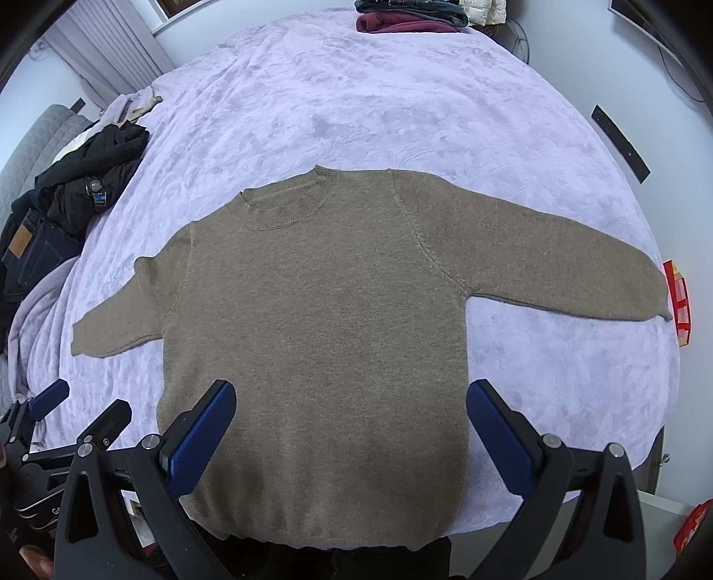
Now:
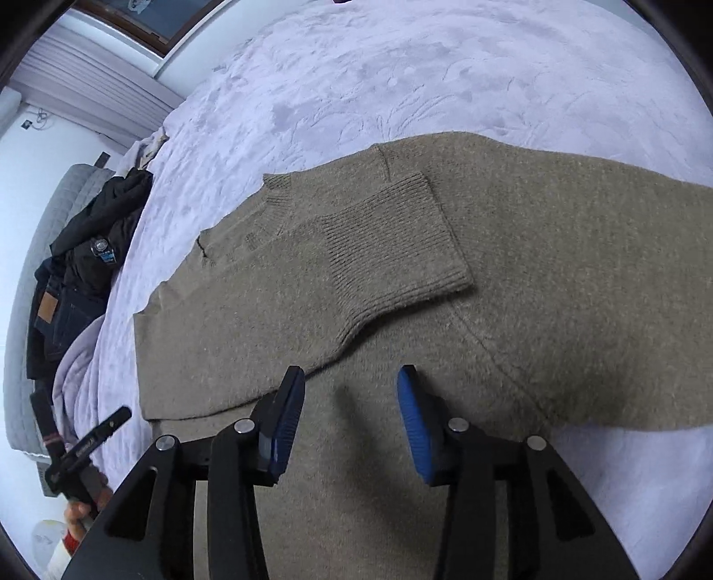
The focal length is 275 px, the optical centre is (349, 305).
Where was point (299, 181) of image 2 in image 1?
[342, 176]
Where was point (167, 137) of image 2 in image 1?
[161, 99]
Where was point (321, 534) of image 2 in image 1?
[358, 361]
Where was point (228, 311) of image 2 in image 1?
[282, 241]
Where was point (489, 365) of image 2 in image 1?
[438, 268]
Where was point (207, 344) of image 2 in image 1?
[260, 262]
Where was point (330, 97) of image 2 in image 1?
[360, 127]
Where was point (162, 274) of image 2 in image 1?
[188, 216]
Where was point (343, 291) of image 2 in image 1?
[371, 235]
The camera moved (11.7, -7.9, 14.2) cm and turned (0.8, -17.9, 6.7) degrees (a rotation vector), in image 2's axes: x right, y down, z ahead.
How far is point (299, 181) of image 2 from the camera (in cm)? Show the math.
In image 1: (342, 176)
Lens distortion: too large to triangulate
Estimated depth ~ 20.1 cm
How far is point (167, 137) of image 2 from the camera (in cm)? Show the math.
In image 1: (161, 99)
Lens distortion: too large to triangulate
Estimated depth ~ 75.3 cm
